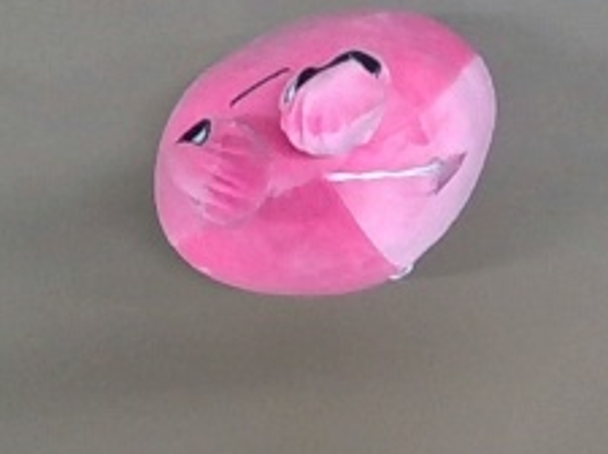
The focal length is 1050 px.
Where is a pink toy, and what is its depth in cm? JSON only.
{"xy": [322, 152], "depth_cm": 45.6}
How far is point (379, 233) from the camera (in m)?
0.515
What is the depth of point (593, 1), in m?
0.616
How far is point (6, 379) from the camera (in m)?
0.675
